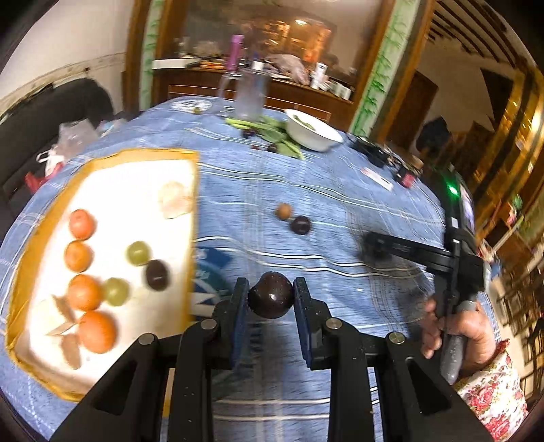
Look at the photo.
1. quick q: the spot at pixel x=265, y=260 under 50 cm from the cam?
Yes
2. I want to know how far the tray located at x=190, y=159 is from the camera. Report lengths in cm. Use a full sentence.
In this image, the depth of the tray located at x=190, y=159 is roughly 26.7 cm.
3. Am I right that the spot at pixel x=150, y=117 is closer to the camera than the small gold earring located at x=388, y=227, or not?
This image doesn't seem to have a small gold earring in it.
